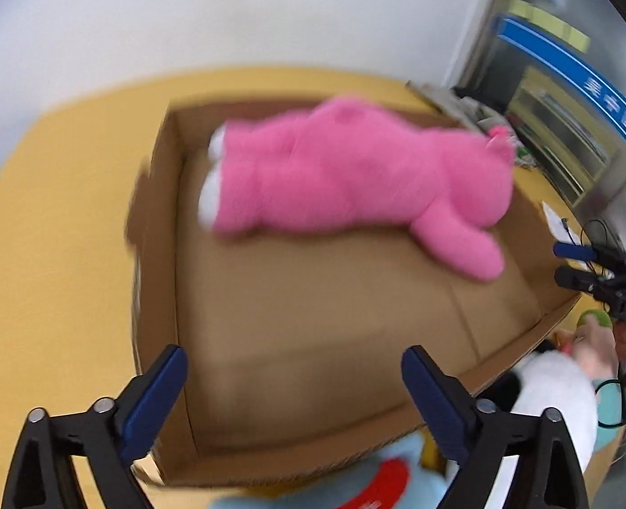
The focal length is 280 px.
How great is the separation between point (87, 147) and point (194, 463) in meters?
0.449

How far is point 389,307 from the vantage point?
0.799 ft

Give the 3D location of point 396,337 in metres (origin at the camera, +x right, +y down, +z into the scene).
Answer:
(0.073, 0.071, 0.227)

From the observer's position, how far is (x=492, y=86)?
0.734 metres

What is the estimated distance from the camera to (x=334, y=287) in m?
0.243

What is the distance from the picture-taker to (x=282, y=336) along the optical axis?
0.209 m

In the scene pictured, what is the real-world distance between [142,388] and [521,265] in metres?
0.438

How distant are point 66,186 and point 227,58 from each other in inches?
20.57

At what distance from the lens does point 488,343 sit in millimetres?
242

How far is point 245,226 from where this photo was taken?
230 millimetres

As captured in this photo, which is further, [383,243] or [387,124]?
[383,243]

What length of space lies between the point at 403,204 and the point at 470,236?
0.091m

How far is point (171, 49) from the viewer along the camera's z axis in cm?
47.1

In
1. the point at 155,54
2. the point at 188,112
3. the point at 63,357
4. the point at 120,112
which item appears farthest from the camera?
the point at 155,54

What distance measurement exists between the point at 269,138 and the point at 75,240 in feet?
0.766

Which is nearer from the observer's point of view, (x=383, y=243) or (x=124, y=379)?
(x=124, y=379)

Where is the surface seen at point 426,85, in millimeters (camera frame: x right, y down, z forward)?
(358, -525, 689)

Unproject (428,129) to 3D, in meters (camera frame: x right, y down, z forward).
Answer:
(0.172, -0.186, 0.355)

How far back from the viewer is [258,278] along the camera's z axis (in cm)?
23.3

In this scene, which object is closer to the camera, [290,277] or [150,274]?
[150,274]

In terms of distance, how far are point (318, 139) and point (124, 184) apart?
236mm

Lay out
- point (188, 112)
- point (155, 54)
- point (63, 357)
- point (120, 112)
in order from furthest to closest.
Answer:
point (155, 54)
point (120, 112)
point (188, 112)
point (63, 357)

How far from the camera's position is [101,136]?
1.053 ft
